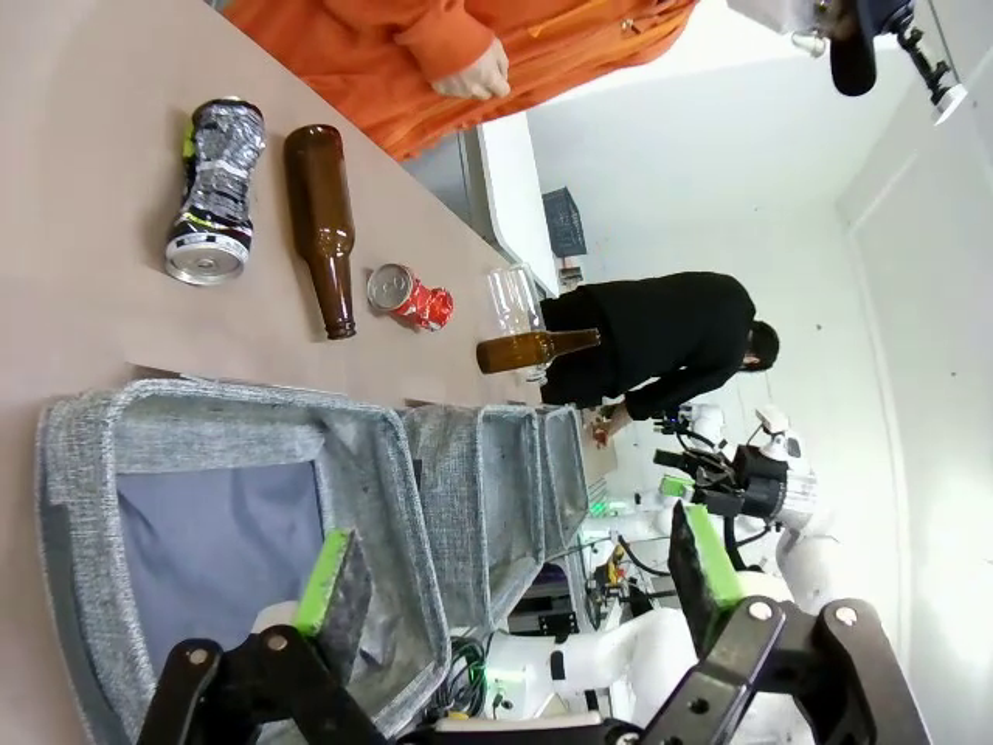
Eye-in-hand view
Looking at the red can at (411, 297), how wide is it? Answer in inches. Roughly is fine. Just about 2in.
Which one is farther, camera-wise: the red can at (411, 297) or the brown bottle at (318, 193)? The red can is further away.
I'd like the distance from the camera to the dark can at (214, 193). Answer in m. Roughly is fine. Looks like 0.32m.
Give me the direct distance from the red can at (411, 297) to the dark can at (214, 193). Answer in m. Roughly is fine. Approximately 0.29m.
